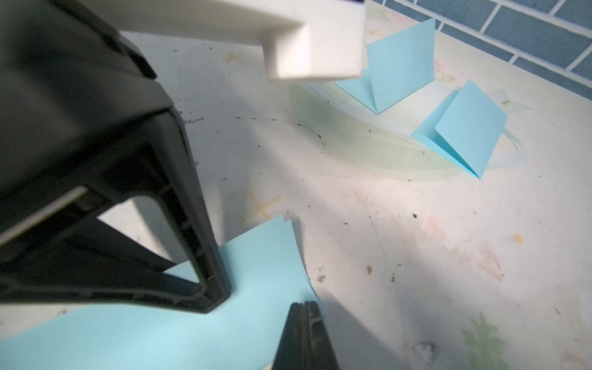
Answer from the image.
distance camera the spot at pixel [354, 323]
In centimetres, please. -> approximately 10.7 cm
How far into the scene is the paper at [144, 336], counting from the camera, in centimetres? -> approximately 9.4 cm
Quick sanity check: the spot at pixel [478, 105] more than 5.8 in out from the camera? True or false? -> true
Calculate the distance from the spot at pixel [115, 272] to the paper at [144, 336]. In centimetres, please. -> approximately 4.2 cm
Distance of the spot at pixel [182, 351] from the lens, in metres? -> approximately 0.093 m
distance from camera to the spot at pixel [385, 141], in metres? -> approximately 0.185 m
